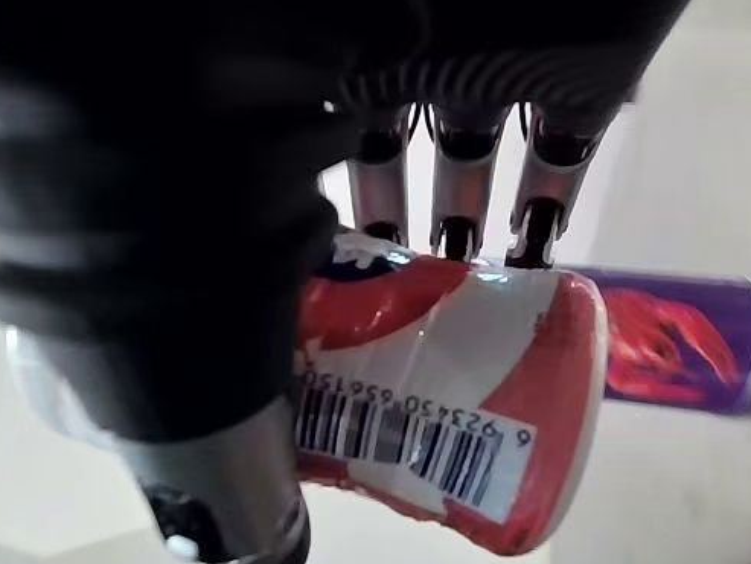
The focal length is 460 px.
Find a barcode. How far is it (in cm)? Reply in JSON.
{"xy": [337, 424], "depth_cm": 9.3}
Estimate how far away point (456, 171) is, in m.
0.130
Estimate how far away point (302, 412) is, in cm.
9.5
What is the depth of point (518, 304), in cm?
9.4
